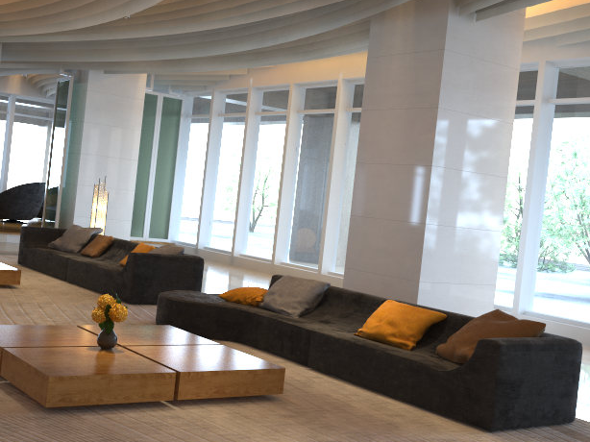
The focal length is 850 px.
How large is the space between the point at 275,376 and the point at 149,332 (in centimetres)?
130

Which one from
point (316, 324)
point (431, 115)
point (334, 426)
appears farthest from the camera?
point (431, 115)

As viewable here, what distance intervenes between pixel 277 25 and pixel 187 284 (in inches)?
154

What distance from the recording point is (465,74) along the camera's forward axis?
9.30 metres

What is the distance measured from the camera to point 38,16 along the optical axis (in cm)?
1278

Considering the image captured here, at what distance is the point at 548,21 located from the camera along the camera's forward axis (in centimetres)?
1047

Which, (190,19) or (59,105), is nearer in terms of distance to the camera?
(190,19)

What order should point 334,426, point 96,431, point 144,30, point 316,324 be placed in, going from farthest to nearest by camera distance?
1. point 144,30
2. point 316,324
3. point 334,426
4. point 96,431

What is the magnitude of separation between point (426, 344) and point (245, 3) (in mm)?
5591

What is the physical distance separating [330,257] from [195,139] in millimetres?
5485

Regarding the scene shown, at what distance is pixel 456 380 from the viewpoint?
18.2ft

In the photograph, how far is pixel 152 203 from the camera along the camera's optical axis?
722 inches

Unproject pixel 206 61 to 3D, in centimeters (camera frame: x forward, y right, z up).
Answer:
(1467, -153, 274)

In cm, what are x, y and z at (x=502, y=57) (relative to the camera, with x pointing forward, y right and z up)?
(963, 234, 185)

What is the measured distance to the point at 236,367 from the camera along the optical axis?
17.9 feet

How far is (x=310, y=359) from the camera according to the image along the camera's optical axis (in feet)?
22.2

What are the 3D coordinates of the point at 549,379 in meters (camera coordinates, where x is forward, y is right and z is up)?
(5.60, 1.66, -1.04)

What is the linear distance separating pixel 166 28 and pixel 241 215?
537cm

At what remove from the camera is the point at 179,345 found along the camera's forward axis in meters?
6.04

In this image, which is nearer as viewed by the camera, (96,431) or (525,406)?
(96,431)

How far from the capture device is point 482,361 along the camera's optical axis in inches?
212

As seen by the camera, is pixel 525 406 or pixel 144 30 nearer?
pixel 525 406

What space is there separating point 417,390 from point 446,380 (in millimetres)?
273
